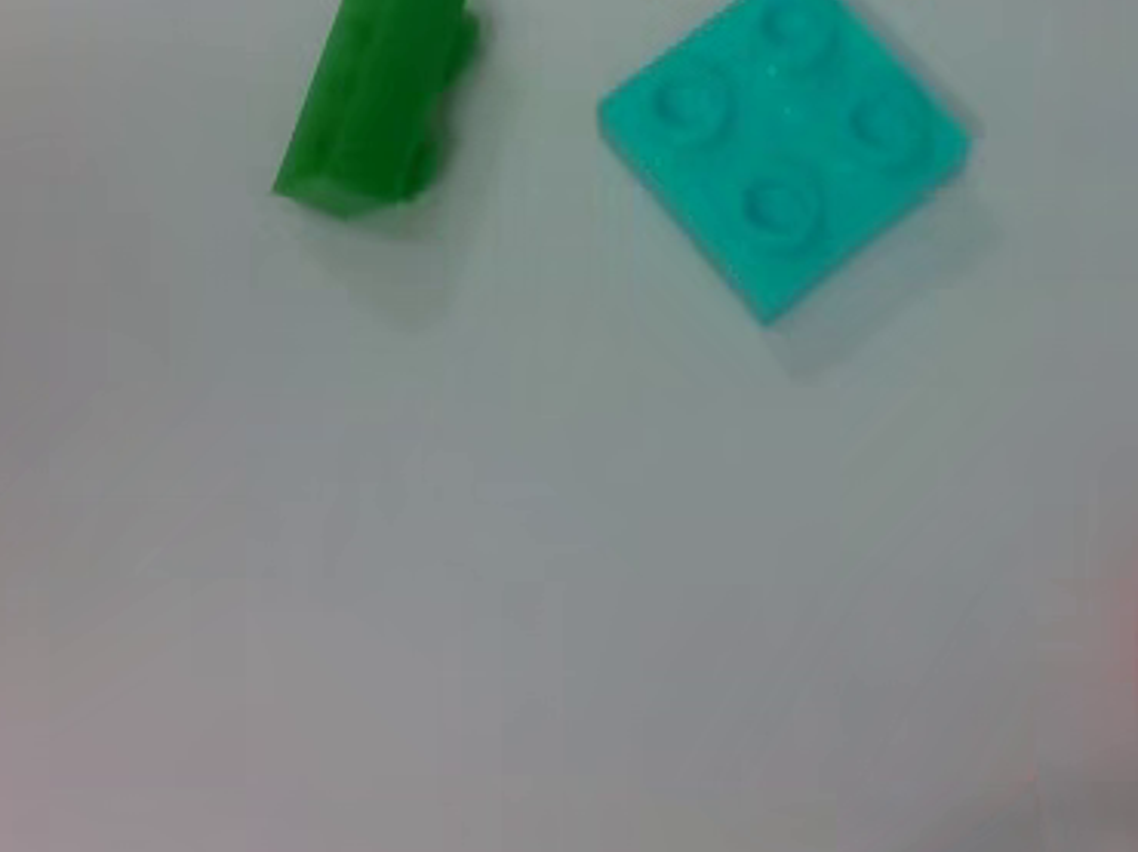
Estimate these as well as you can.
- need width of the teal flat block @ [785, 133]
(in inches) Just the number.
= 1.3
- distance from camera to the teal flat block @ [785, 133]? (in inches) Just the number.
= 8.5
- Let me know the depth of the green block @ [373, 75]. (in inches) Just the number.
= 8.4
